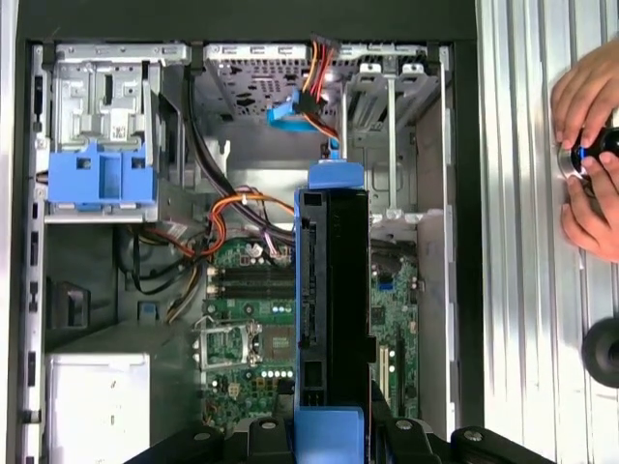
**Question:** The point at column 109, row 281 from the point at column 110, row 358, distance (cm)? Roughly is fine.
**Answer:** 16 cm

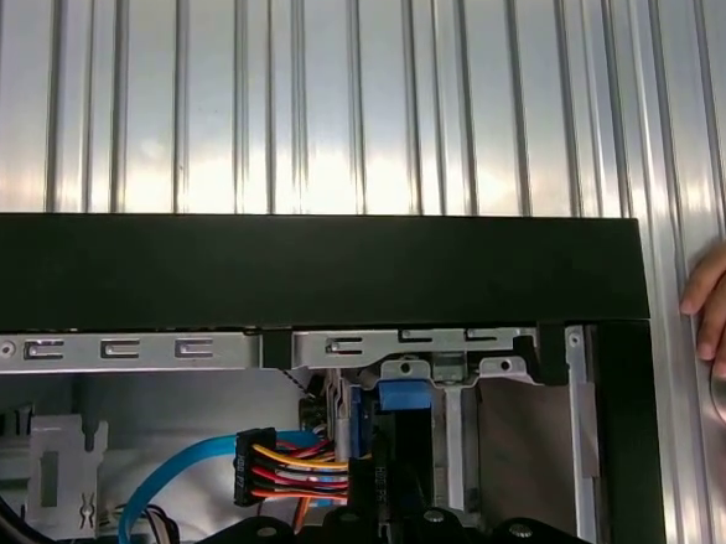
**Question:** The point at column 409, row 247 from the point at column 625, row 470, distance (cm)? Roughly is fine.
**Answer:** 10 cm

